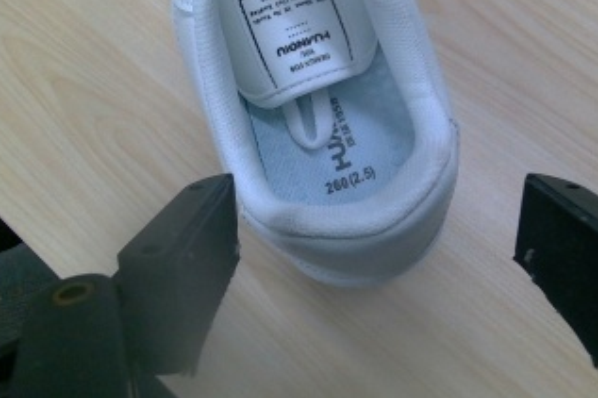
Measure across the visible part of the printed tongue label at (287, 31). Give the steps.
True size ≈ 3.4 cm
Endpoints: (255, 44), (339, 13)
Size in the image = √((339 - 255)² + (44 - 13)²) = 90 px
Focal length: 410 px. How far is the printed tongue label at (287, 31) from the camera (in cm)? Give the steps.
Depth = focal length × true size / size in the image = 410 × 3.4 / 90 = 15.5 cm
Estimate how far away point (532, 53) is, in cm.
22.2
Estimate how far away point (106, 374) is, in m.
0.049
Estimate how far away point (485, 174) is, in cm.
21.1
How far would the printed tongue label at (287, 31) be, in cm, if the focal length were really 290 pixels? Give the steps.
Depth = focal length × true size / size in the image = 290 × 3.4 / 90 = 11.0 cm
